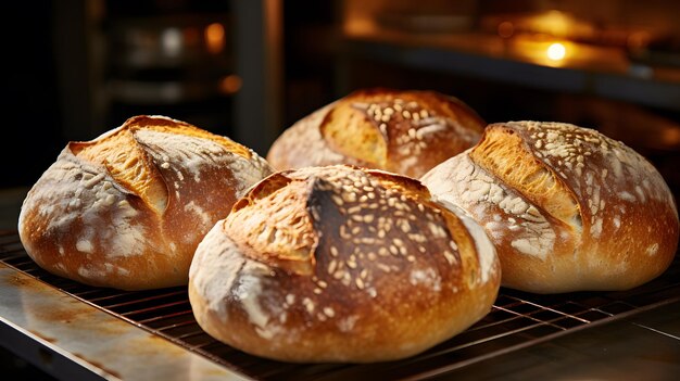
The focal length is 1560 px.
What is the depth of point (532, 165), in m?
1.100
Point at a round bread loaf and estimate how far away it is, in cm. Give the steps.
Position in the image: (341, 269)
Opposite edges: (189, 276), (498, 265)
Size in the image = √((498 − 189)² + (276 − 265)²) = 309 px
Physical size ≈ 19.0 cm
Depth = focal length × physical size ÷ size in the image = 1560 × 19.0 ÷ 309 = 95.9 cm
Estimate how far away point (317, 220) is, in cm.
96.4
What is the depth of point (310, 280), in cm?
93.8
